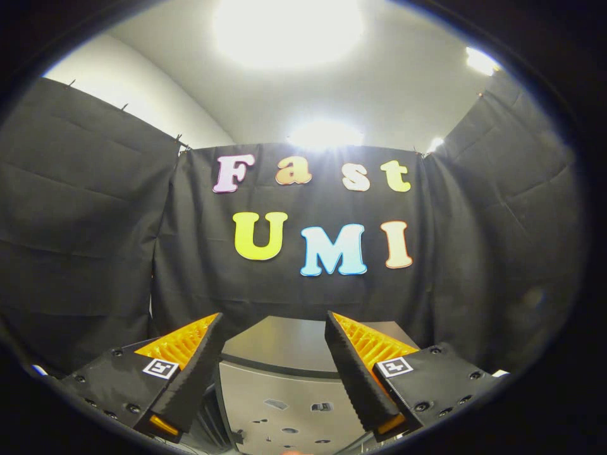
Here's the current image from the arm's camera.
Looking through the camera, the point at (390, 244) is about 1091 millimeters away.
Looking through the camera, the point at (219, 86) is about 1736 millimeters away.
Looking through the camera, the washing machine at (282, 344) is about 345 millimeters away.
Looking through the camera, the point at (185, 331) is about 96 millimeters away.
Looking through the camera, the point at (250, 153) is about 1308 millimeters away.
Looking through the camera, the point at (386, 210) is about 1170 millimeters away.
